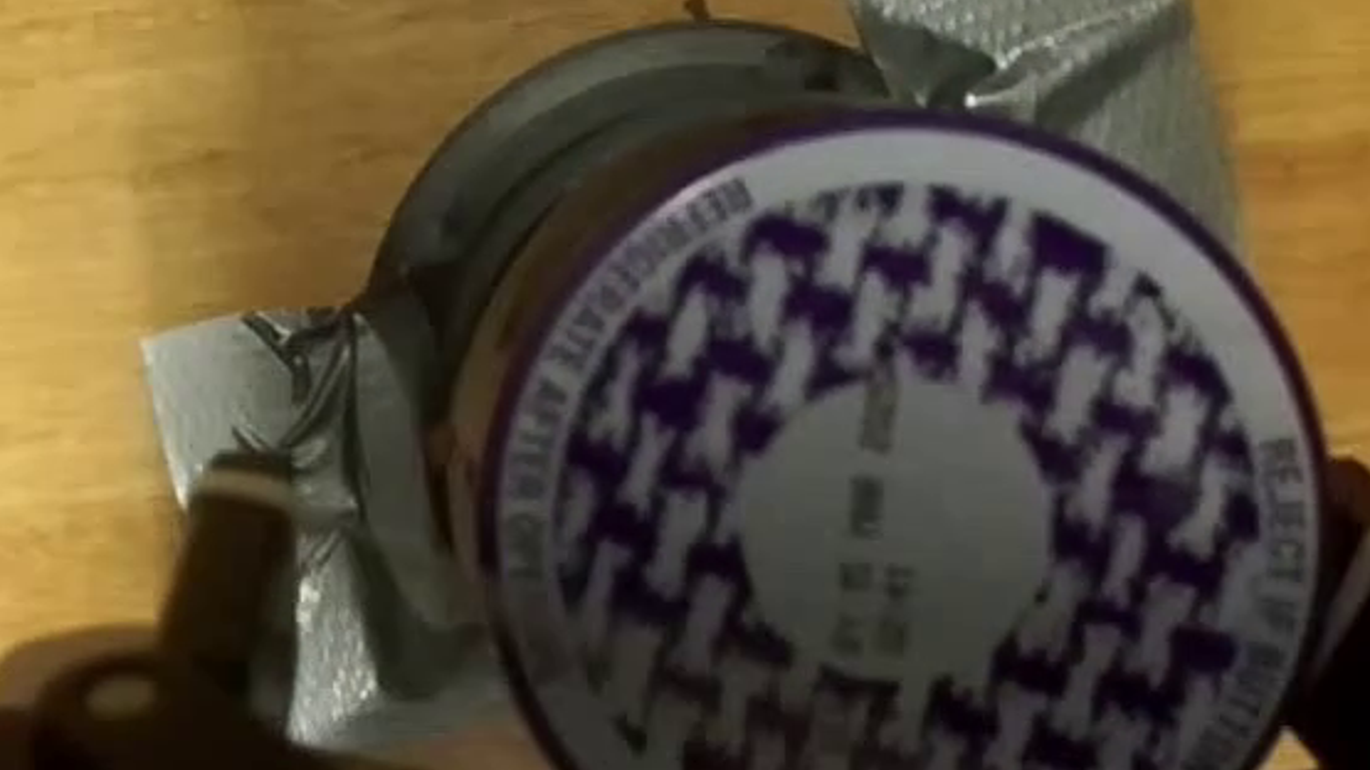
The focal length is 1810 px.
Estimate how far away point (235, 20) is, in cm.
27.7
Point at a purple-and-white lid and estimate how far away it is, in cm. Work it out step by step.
Location: (894, 489)
Edges: (470, 514), (1314, 500)
Apparent span = sqrt((1314 - 470)^2 + (514 - 500)^2) = 844 px
Actual span: about 6.6 cm
Distance = focal length * actual span / apparent span = 1810 * 6.6 / 844 = 14.2 cm
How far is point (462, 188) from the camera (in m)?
0.271
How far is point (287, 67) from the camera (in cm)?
27.7
